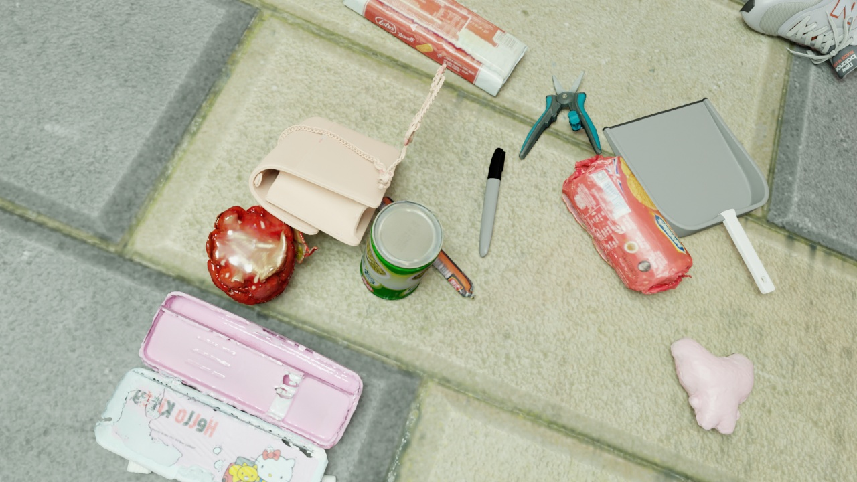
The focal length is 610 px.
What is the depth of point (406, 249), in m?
0.57
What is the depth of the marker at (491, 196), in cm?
69.6
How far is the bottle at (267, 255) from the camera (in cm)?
58.1
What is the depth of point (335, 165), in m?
0.53
